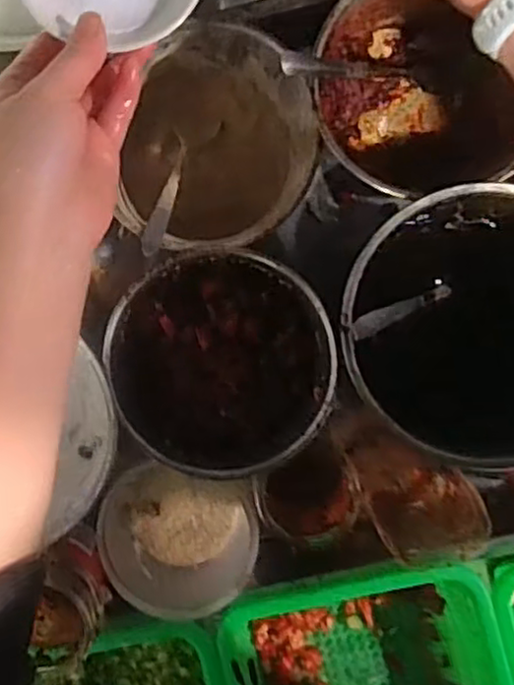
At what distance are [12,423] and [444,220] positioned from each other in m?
0.312

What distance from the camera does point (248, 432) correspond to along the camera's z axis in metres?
0.442

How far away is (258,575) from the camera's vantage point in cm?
54.3

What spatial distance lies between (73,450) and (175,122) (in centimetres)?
25.6

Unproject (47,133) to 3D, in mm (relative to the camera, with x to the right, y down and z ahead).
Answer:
(-91, -91, 272)

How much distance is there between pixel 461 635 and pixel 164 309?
1.000ft

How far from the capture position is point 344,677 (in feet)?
1.749

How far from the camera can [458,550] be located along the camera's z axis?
44.2cm

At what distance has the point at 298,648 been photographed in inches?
20.41

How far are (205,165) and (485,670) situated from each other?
1.284ft

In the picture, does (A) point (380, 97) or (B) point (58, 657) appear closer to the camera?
(B) point (58, 657)

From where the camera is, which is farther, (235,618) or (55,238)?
(235,618)

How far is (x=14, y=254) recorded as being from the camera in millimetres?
267

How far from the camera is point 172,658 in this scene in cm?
49.2

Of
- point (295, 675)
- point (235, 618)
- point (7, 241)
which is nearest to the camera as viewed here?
point (7, 241)

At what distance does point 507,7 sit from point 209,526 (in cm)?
37.1

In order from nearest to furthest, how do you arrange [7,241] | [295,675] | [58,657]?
[7,241]
[58,657]
[295,675]

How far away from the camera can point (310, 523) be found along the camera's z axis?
1.525 ft

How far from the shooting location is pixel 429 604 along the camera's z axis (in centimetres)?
52.5

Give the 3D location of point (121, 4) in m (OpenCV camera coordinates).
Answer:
(-0.069, -0.173, 0.322)

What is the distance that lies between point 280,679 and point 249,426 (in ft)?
0.687

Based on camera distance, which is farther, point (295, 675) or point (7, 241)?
point (295, 675)

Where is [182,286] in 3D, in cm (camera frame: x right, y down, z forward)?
(-5.0, -3.7, 42.8)
